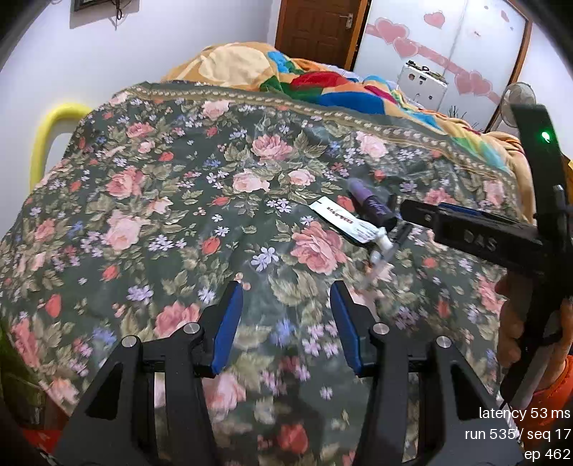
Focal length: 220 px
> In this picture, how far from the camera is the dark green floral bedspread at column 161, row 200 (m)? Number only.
0.237
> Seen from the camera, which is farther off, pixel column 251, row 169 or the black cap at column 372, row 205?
pixel column 251, row 169
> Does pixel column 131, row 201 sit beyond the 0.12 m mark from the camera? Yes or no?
Yes.
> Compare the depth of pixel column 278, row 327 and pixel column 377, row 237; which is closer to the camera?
pixel column 278, row 327
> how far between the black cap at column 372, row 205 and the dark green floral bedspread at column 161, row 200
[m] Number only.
0.250
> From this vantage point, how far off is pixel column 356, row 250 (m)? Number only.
0.224
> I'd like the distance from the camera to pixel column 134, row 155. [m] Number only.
0.272
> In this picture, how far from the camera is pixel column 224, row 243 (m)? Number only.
0.213
